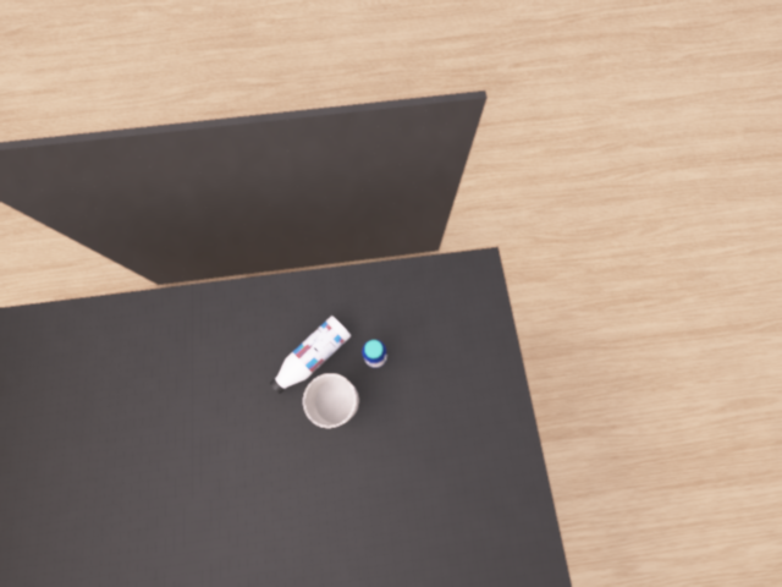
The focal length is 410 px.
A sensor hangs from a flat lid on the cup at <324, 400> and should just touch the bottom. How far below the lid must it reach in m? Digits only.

0.098

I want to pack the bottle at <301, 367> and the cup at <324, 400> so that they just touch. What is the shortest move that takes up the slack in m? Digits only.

0.027

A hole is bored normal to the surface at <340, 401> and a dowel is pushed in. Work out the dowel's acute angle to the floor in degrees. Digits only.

90

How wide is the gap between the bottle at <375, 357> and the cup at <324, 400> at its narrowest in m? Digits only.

0.050

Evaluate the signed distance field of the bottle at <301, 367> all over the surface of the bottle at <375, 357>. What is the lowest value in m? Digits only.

0.041

